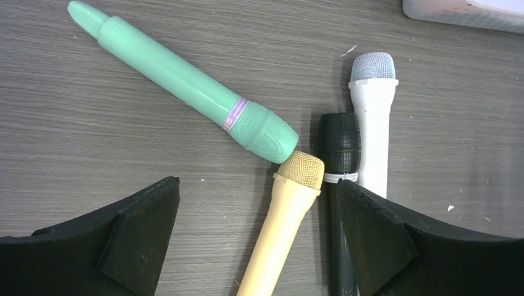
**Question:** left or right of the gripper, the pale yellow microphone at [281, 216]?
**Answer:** Going by the photo, right.

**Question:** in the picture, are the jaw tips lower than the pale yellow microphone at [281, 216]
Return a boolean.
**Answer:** False.

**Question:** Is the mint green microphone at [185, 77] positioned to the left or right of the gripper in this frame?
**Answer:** Left!

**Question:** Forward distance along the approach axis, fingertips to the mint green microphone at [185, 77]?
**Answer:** Around 0.121m forward.

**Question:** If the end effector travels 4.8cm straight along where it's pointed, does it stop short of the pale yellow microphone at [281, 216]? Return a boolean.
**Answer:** False

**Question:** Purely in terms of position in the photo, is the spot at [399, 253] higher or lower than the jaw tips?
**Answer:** In the photo, the spot at [399, 253] appears lower than the jaw tips.

